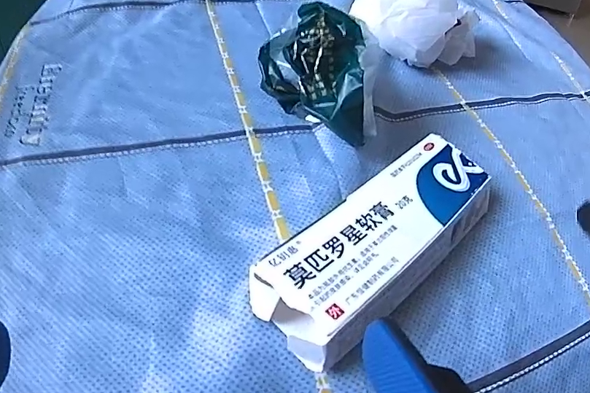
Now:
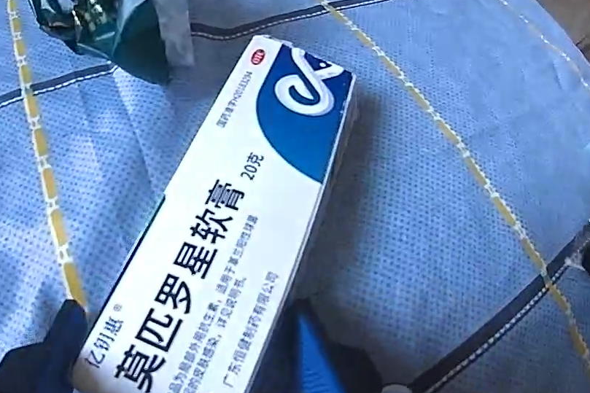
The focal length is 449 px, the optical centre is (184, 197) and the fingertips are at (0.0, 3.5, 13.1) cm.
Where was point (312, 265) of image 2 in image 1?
[436, 275]
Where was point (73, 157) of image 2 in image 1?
[290, 186]
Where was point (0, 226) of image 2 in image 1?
[234, 223]
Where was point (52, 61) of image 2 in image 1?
[267, 114]
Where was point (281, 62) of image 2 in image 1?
[443, 154]
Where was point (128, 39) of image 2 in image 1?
[342, 111]
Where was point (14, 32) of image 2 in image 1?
[233, 85]
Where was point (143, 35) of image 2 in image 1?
[351, 110]
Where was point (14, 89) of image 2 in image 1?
[240, 129]
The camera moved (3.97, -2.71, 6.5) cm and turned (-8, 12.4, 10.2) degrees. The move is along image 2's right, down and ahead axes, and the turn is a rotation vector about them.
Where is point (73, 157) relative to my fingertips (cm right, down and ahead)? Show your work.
Match in image 1: (290, 186)
Lens distortion: small
Corrected for the turn = (290, 186) rotated by (8, -12.4, -10.2) degrees = (183, 114)
Disparity in x = 183 - 73 = 110 px
Pixels from centre = 183 - 184 = -1 px
Depth = (focal length * move right - pixels from centre * move ahead) / disparity = (449 * 3.97 - (-1) * 6.5) / 110 = (1782.53 - (-6.5)) / 110 = 1789.03 / 110 = 16.3 cm
Right of the camera = (x - centre x) * depth / focal length = (73 - 184) * 16.3 / 449 = -4.0 cm
Down from the camera = (y - centre y) * depth / focal length = (157 - 197) * 16.3 / 449 = -1.5 cm
Offset = (right, down, depth) - fingertips = (-4.0, -1.5, 16.3) - (0.0, 3.5, 13.1) = (-4.0, -5.0, 3.2) cm
Between the fingers? no
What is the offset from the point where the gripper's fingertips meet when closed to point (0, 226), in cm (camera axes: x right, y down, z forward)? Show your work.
Match in image 1: (234, 223)
Lens distortion: too large to triangulate
Depth by eye ≈ 14.3 cm
Right of the camera ≈ -6.2 cm
Down from the camera ≈ 1.0 cm
Offset = (right, down, depth) - fingertips = (-6.2, 1.0, 14.3) - (0.0, 3.5, 13.1) = (-6.2, -2.5, 1.2) cm
Between the fingers? no
